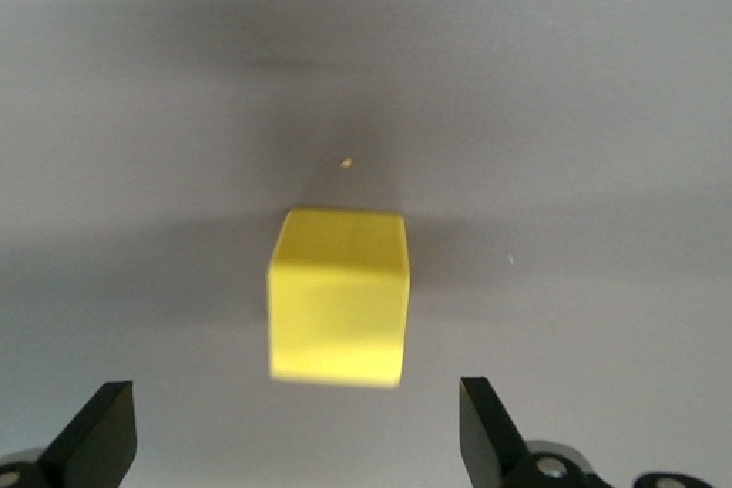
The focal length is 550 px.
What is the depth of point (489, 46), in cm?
19.8
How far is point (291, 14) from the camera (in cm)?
20.0
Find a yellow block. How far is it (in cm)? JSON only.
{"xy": [339, 298], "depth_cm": 18.1}
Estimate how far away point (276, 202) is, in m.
0.229
